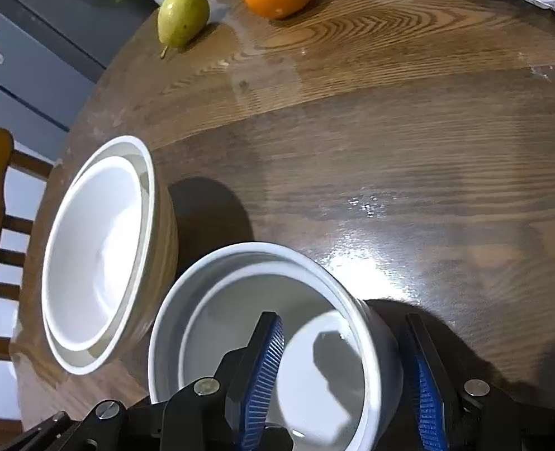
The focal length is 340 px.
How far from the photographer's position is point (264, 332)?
103mm

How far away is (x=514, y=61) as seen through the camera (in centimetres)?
13.4

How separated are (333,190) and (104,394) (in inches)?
8.97

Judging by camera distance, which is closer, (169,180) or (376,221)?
(376,221)

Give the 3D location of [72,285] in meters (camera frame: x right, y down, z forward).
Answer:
(-0.149, 0.041, 0.214)

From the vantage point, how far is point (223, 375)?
0.284 feet

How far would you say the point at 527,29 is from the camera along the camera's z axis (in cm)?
13.4

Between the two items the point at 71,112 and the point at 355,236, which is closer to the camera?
the point at 355,236

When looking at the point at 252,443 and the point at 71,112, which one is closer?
the point at 252,443

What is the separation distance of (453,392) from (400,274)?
0.071 metres

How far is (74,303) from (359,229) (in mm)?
197

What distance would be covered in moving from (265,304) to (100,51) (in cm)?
122.2

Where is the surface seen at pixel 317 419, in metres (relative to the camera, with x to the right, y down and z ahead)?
(0.014, 0.082, 0.130)

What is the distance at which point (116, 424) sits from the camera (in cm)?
6.5

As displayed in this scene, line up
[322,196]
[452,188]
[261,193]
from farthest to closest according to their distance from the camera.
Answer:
[261,193] > [322,196] > [452,188]

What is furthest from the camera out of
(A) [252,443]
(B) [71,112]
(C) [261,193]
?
(B) [71,112]

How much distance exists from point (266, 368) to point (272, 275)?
3.2cm

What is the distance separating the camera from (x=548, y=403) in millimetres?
86

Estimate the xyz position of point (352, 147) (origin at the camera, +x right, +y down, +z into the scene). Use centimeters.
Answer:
(3.7, -4.0, 17.0)

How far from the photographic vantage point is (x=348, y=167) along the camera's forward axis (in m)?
0.167

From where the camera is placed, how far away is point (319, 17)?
22.6cm

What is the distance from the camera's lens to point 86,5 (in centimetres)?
87.3

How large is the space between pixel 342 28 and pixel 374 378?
0.221 metres
